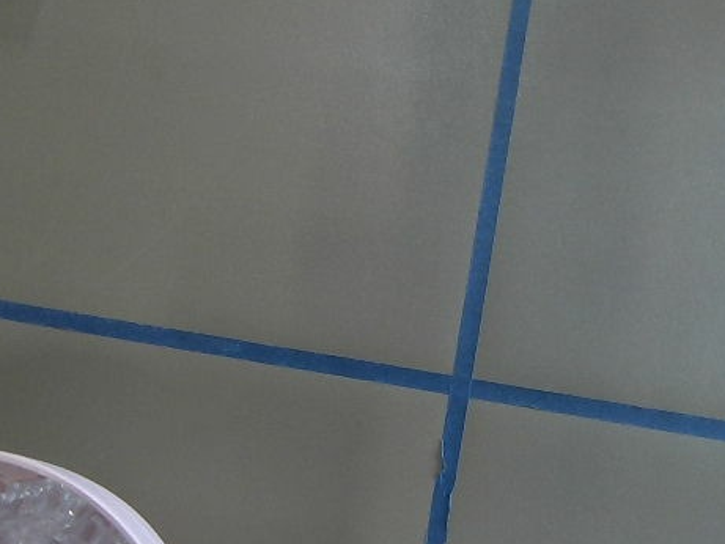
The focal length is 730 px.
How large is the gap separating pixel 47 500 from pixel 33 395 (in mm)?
77

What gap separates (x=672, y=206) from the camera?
38.0cm

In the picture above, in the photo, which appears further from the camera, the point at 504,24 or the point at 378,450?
the point at 504,24

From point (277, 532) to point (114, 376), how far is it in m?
0.118

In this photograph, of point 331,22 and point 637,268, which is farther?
point 331,22

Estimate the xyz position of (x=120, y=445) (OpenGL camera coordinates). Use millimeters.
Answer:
(-126, -91, -376)

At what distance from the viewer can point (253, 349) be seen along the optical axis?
1.246 ft

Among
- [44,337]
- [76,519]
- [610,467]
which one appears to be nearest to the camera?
[76,519]

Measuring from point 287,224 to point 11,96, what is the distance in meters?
0.173

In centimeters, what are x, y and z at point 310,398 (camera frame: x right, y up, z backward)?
(-2.7, -6.6, -37.4)

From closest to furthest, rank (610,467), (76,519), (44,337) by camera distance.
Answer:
1. (76,519)
2. (610,467)
3. (44,337)

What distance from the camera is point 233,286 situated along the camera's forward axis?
386mm

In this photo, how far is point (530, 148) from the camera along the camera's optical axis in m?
0.389

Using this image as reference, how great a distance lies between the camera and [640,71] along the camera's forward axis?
39.3 cm

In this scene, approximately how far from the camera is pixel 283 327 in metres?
0.381

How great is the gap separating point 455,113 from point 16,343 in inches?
10.44

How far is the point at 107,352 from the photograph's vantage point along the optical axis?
384 millimetres

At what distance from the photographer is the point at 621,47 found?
39.6 centimetres

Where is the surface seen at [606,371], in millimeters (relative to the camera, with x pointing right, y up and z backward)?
(124, -51, -367)

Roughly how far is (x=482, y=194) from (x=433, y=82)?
6.7cm

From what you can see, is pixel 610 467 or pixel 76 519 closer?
pixel 76 519

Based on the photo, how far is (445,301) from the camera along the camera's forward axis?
0.378 meters

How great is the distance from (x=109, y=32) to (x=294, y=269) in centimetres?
17.3
